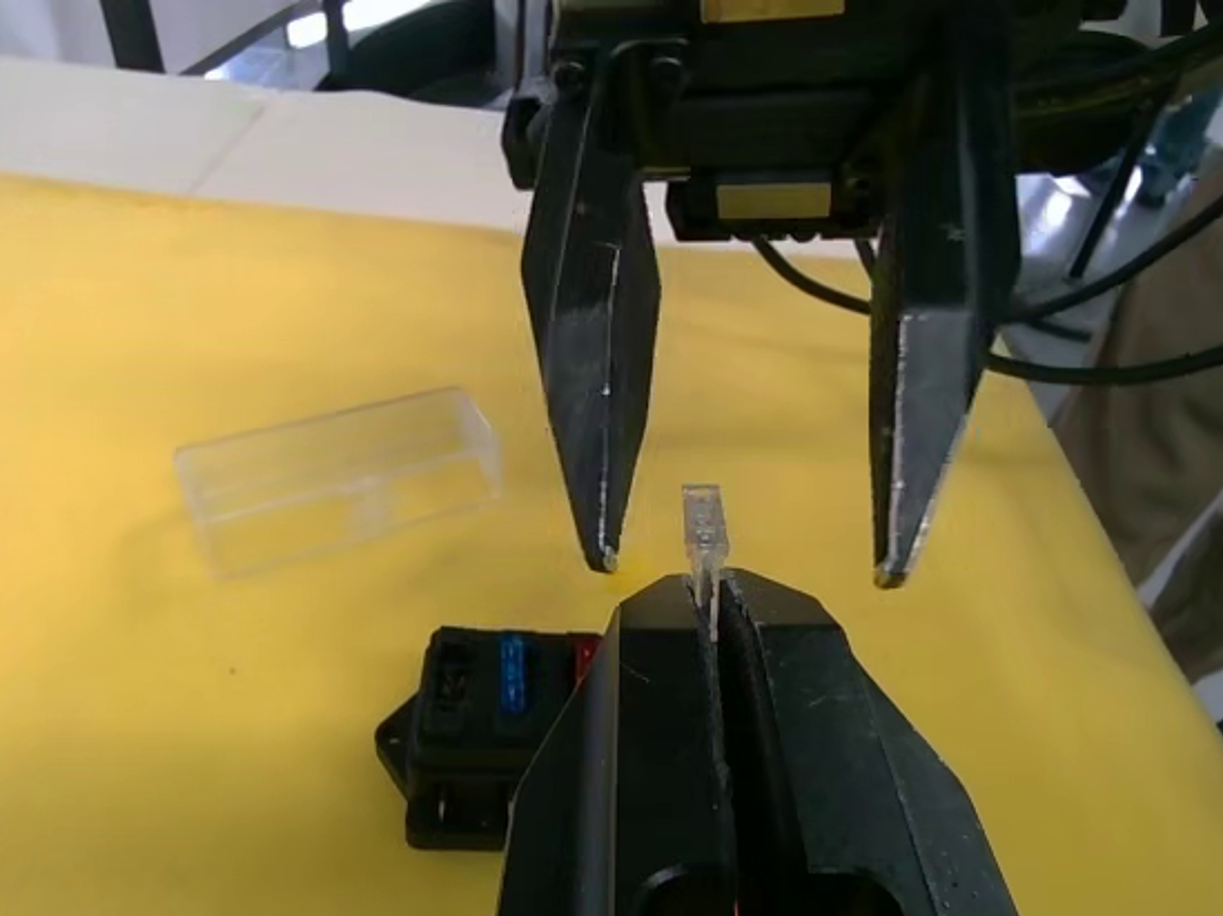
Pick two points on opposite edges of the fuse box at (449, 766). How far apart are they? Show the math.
True size ≈ 5.4 cm
Edge pixels: (411, 846), (515, 631)
Apparent size = √((515 - 411)² + (846 - 631)²) = 239 px
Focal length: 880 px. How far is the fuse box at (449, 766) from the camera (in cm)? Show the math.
Distance from the camera = focal length × true size / apparent size = 880 × 5.4 / 239 = 19.9 cm
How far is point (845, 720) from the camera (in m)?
0.069
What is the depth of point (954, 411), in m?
0.101
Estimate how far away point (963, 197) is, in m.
0.109
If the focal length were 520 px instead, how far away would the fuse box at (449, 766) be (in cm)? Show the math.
Distance from the camera = focal length × true size / apparent size = 520 × 5.4 / 239 = 11.7 cm
